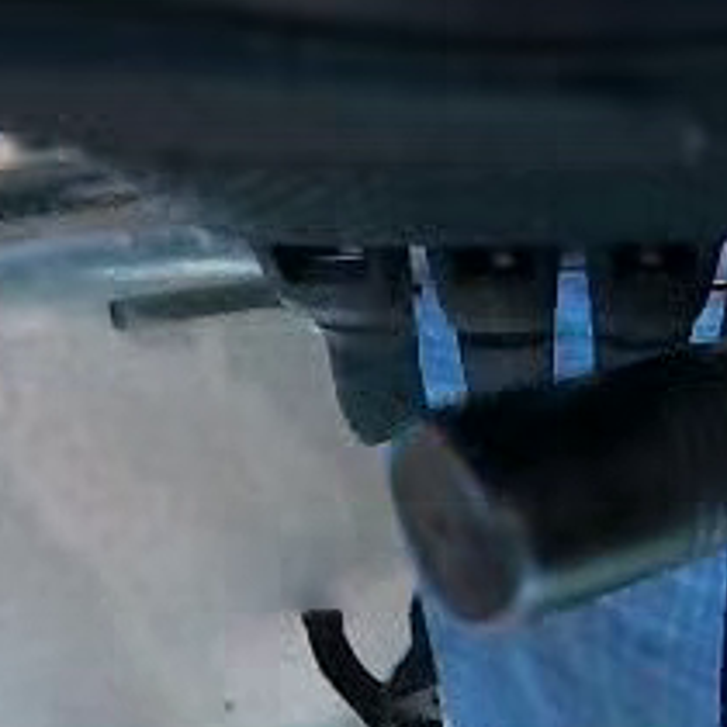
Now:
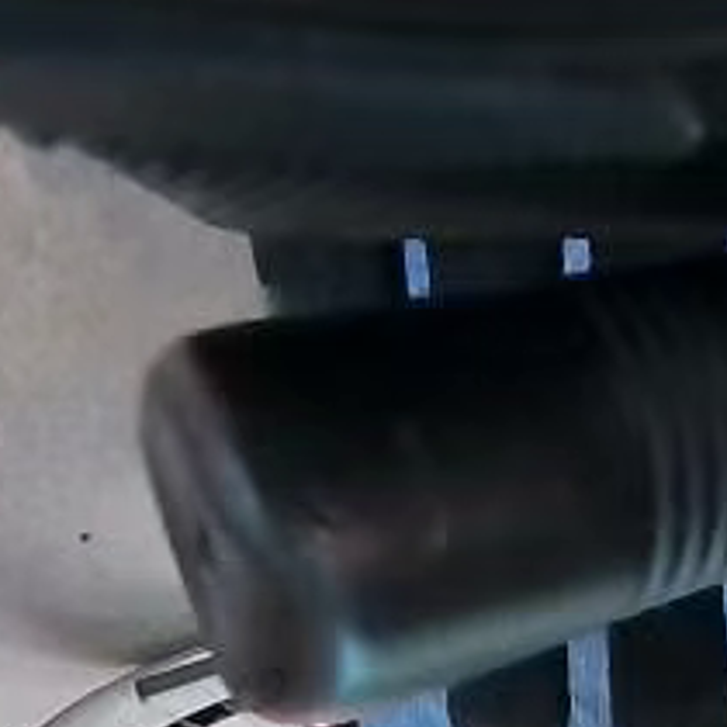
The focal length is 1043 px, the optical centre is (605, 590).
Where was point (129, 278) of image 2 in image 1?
[228, 471]
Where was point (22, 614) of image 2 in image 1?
out of view
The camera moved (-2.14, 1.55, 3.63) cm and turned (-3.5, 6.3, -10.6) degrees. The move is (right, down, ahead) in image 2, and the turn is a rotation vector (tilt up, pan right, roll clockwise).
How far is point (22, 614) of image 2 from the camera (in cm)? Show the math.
In image 1: out of view, so can't triangulate
Depth ≈ 74.8 cm
